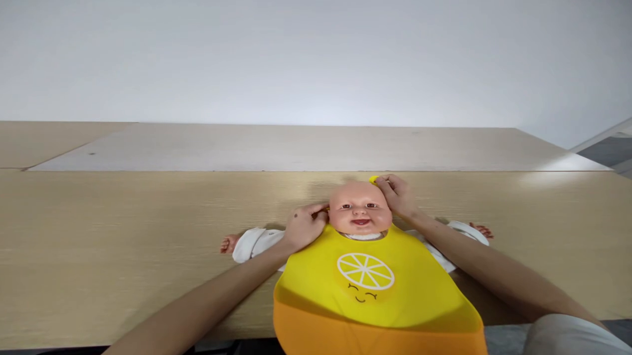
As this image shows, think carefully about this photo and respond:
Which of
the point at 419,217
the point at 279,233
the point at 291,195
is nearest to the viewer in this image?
the point at 419,217

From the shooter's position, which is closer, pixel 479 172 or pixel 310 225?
pixel 310 225

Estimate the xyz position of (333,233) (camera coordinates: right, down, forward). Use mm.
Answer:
(32, 129, 268)

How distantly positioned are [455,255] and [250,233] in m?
0.348

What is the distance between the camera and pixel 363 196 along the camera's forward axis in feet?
0.826

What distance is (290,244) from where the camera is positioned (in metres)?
0.249

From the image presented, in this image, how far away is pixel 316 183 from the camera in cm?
43.6

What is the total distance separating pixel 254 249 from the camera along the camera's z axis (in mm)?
269

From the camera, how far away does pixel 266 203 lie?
382 mm

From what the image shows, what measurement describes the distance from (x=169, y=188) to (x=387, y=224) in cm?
51.1

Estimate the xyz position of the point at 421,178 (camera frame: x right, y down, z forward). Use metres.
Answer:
(0.314, 0.003, 0.435)

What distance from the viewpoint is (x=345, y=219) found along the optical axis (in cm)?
23.9

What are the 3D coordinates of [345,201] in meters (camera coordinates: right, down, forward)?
(0.050, 0.051, 0.252)

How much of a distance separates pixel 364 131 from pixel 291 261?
609 millimetres

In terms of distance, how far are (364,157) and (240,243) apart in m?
0.452

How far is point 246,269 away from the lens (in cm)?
22.4

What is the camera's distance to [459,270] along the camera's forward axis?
251 millimetres

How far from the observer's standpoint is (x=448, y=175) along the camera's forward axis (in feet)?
1.440

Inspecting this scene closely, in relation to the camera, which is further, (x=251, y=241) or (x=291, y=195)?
(x=291, y=195)

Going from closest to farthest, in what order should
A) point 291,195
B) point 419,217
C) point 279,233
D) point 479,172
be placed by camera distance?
point 419,217 → point 279,233 → point 291,195 → point 479,172

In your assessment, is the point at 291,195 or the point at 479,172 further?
the point at 479,172

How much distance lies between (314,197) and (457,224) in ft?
1.041

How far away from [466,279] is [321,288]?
262 millimetres
